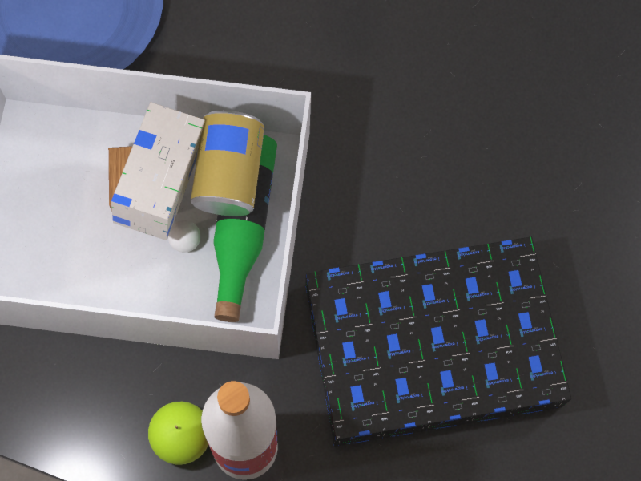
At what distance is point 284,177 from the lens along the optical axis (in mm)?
1490

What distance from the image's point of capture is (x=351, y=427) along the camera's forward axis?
1338mm

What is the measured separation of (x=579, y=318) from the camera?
1442 mm

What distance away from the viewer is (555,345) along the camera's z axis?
54.13 inches

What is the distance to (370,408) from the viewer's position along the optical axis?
134.6 centimetres

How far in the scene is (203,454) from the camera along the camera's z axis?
1378 millimetres

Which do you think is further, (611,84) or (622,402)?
(611,84)

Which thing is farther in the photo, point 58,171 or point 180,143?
point 58,171

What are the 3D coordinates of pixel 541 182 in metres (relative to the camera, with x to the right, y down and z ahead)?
(0.282, -0.074, 1.499)

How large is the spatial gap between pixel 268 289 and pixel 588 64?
524 mm

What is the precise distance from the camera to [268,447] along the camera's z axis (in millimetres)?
1235

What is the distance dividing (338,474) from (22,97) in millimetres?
624

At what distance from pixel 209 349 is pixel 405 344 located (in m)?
0.24

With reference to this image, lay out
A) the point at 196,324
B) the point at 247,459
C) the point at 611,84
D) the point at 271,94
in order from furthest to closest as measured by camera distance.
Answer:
the point at 611,84, the point at 271,94, the point at 196,324, the point at 247,459

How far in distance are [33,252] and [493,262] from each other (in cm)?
56.5

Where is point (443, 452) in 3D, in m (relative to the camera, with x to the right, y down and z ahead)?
(0.145, 0.250, 1.385)

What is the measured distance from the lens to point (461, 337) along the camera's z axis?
137.5 centimetres
